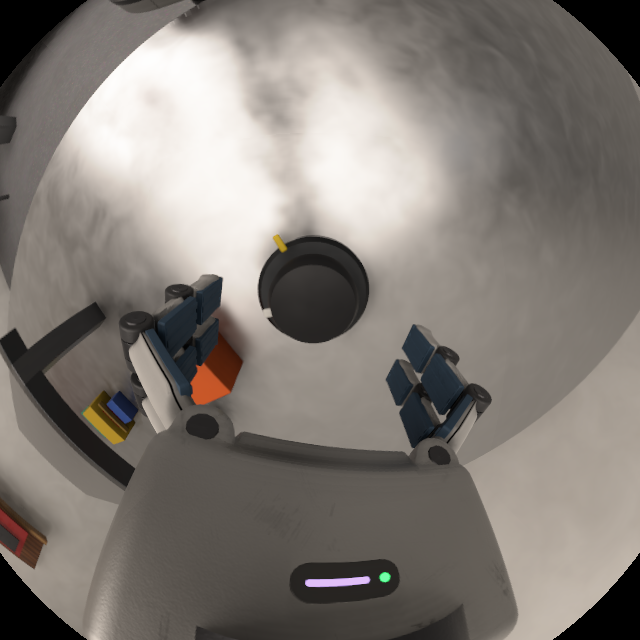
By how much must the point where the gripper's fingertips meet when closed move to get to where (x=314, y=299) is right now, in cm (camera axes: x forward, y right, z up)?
(3.2, 0.0, 2.4)

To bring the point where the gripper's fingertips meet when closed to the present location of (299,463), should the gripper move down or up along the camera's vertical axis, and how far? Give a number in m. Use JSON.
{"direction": "down", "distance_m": 0.021}

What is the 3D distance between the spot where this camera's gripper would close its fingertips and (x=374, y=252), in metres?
0.113

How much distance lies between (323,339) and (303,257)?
7.0 cm

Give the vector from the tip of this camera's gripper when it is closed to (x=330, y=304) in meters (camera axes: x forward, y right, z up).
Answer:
(0.035, 0.013, 0.021)

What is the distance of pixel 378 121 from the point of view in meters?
0.159

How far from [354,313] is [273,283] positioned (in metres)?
0.069

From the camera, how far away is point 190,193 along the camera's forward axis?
0.184 metres

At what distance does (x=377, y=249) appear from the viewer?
214mm

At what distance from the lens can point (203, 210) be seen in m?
0.192

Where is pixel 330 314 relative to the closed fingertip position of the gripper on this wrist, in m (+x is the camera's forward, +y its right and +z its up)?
(0.039, 0.013, 0.013)

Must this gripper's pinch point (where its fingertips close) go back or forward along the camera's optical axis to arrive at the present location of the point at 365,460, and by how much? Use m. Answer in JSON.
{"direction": "back", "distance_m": 0.097}

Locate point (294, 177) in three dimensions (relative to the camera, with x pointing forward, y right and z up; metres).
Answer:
(0.184, -0.022, 0.126)

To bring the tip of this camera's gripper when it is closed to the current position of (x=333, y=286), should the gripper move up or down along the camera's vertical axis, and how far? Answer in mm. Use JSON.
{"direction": "up", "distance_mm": 34}

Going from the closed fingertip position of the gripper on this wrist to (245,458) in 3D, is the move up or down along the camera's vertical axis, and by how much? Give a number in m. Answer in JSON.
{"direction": "down", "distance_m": 0.019}

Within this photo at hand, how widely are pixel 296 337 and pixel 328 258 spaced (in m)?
0.071

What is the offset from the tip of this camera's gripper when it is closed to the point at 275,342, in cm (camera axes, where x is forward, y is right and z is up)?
(10.8, -4.4, -1.6)

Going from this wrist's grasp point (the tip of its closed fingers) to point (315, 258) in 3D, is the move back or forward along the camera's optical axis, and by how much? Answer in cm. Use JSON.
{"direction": "forward", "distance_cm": 3.1}

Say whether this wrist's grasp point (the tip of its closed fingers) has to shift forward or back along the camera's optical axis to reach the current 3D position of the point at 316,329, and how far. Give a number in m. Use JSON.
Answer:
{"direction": "forward", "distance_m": 0.045}

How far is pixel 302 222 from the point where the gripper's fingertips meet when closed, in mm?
111
